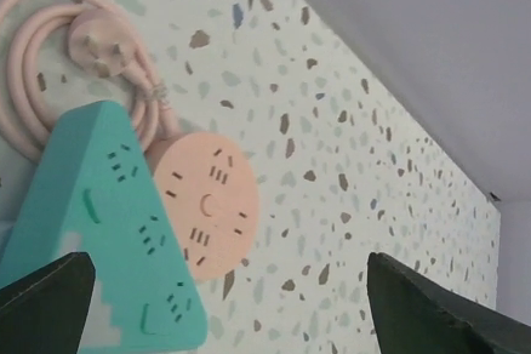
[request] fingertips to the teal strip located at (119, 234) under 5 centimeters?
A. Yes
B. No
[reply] B.
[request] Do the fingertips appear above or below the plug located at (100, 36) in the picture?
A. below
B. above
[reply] A.
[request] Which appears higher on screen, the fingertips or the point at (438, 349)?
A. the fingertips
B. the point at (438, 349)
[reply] A.
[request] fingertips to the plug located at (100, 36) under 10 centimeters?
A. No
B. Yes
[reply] A.
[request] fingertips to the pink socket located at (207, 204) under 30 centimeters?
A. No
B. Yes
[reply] B.
